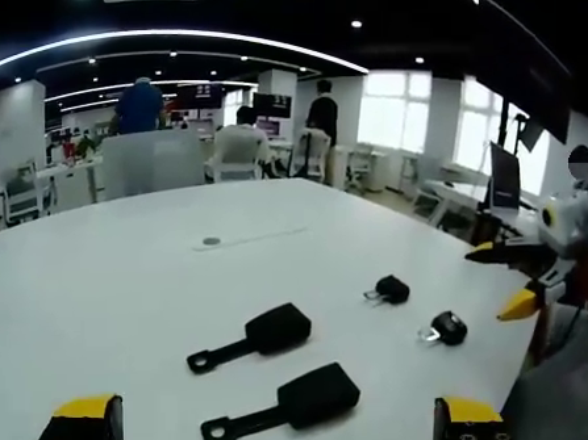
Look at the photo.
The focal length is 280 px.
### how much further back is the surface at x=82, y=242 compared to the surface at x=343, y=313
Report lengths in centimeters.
Roughly 15.1cm farther from the camera.

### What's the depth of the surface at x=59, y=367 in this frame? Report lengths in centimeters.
21.3cm or so.

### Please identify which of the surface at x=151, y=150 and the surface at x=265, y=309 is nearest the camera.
The surface at x=265, y=309, by the look of it.

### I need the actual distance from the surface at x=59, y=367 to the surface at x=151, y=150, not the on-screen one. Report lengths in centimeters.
roughly 103.0cm

